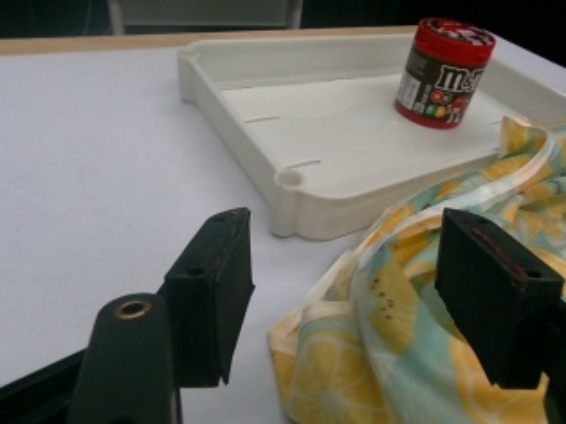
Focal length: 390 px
(1) How far is the red-lidded round jar from where the picture was taken? A rough figure will do.
Solution: 31 cm.
(2) is the red-lidded round jar thinner than 3 cm across
Yes or no?
Solution: No.
(3) Could you estimate how far the cream plastic tray is from the camera? A rough figure will do.
Solution: 35 cm.
